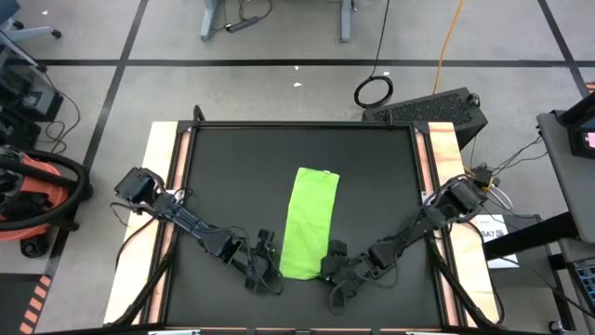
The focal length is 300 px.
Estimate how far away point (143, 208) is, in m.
0.661
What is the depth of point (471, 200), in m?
0.648
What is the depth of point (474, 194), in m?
0.652
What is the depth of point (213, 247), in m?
0.750
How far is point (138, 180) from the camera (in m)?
0.668
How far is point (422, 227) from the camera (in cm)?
68.0
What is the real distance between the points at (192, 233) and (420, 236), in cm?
54.0
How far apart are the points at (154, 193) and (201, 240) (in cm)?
18.0
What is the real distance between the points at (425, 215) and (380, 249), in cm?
15.5
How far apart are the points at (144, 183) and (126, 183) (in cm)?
3.5
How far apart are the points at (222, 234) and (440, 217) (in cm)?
52.4
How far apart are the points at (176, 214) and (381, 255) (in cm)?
51.5
